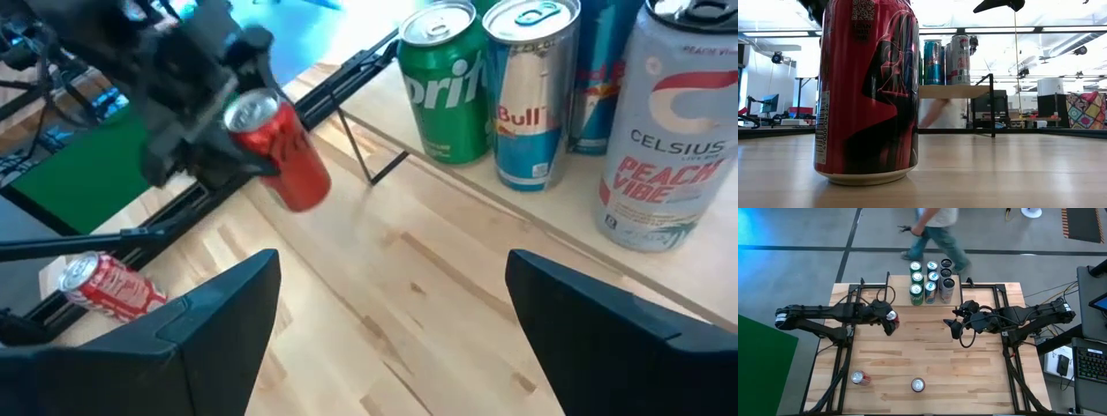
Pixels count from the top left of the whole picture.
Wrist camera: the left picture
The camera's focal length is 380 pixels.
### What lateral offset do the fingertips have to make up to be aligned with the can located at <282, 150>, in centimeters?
Looks like 8.8 centimeters to the left.

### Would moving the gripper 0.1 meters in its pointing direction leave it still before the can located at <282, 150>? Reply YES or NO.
YES

